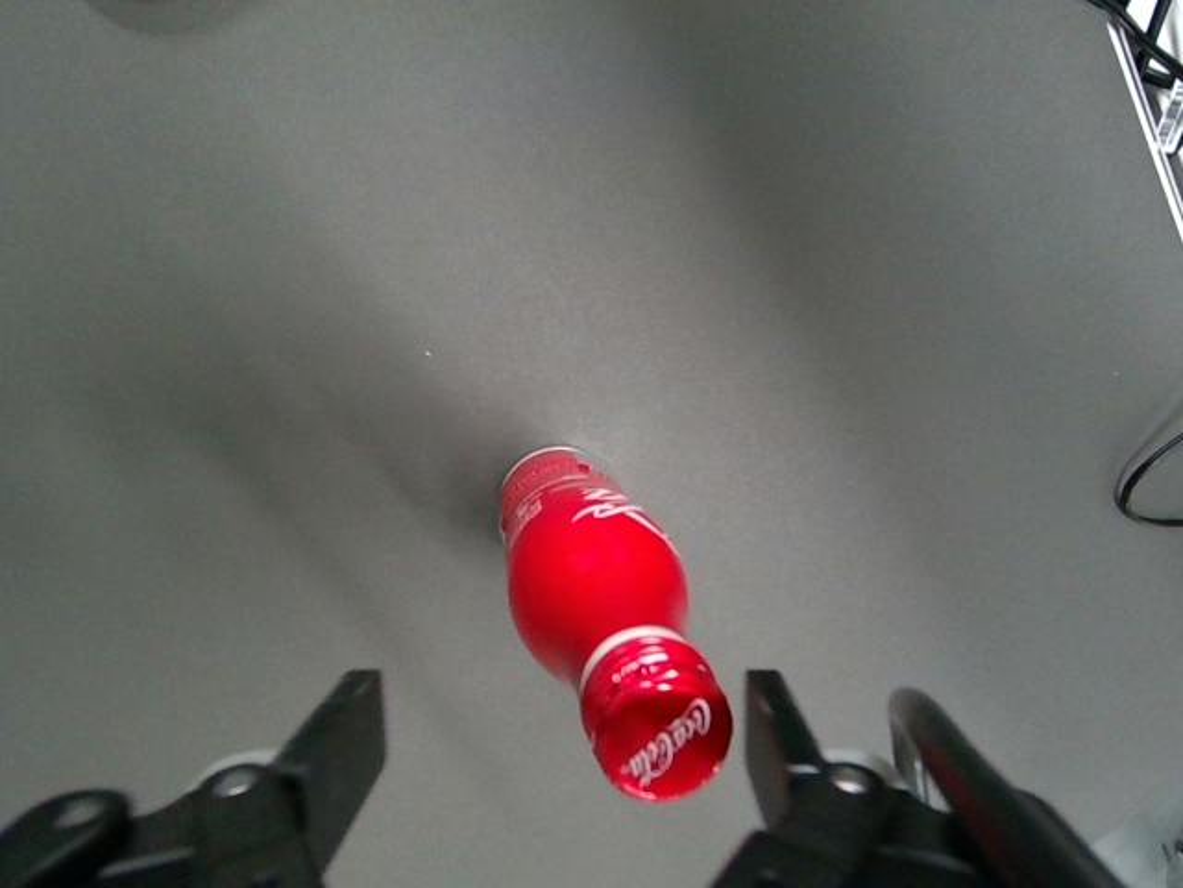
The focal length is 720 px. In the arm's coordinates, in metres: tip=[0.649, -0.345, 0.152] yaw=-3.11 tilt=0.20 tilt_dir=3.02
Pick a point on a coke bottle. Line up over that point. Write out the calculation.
Coke bottle: at (601, 620)
Going straight down, the gripper lands at: (553, 685)
Offset right in the picture ≈ 0.010 m
Offset up in the picture ≈ 0.015 m
Picture right, in the arm's axes = (cos(yaw), sin(yaw)) = (cos(-3.11), sin(-3.11)) = (-1.000, -0.032)
Picture up, in the arm's axes = (-sin(yaw), cos(yaw)) = (0.032, -1.000)
Move = offset right * picture right + offset up * picture up = 0.010 * (-1.000, -0.032) + 0.015 * (0.032, -1.000) = (-0.010, -0.015) m
New position = tip + move = (0.649, -0.345) + (-0.010, -0.015) = (0.639, -0.360) m
Length of the move = sqrt((-0.010)^2 + (-0.015)^2) = 0.018 m
Lined up before the move (within 0.02 m)? 0.018 < 0.02, so yes
